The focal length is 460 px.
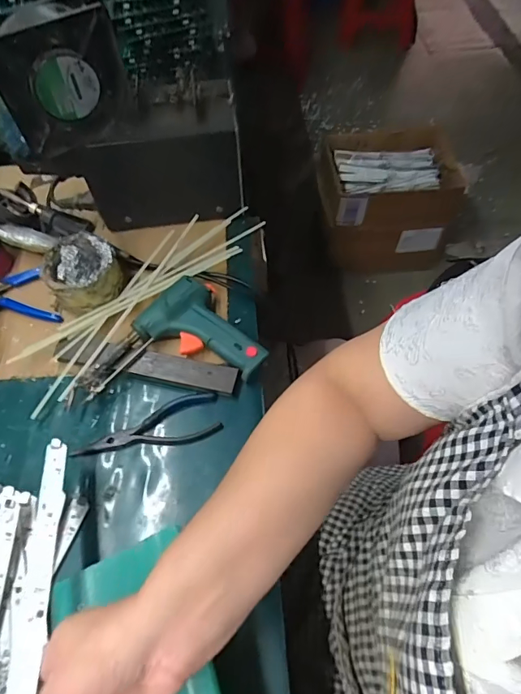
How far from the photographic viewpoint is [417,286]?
1.48 metres

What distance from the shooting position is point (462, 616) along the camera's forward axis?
0.699ft

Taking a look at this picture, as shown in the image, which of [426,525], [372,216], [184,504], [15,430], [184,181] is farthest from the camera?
[372,216]

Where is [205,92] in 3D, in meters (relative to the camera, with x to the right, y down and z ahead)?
(-0.058, -0.272, 0.485)

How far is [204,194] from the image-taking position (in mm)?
573

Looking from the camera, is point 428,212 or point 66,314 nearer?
point 66,314

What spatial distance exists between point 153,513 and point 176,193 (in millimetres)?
375

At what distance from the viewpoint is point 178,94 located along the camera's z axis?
1.628 feet

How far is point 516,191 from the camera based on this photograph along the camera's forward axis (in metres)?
1.48

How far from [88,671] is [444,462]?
0.24m

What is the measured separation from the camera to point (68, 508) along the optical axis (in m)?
0.44

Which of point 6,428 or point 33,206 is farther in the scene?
point 33,206

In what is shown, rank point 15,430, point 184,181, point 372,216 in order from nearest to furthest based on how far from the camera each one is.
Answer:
1. point 15,430
2. point 184,181
3. point 372,216

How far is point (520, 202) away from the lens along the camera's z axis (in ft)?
5.01

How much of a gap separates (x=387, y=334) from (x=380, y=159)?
1116 mm

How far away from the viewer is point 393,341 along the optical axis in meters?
0.32

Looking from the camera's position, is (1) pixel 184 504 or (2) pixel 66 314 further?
(2) pixel 66 314

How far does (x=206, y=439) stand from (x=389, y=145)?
3.725ft

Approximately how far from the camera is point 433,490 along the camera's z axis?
0.27 metres

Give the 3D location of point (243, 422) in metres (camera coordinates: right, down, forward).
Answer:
(-0.018, 0.080, 0.481)

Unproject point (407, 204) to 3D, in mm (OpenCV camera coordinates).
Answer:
(379, -367, 1173)

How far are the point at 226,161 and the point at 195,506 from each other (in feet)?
1.26

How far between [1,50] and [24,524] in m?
0.42
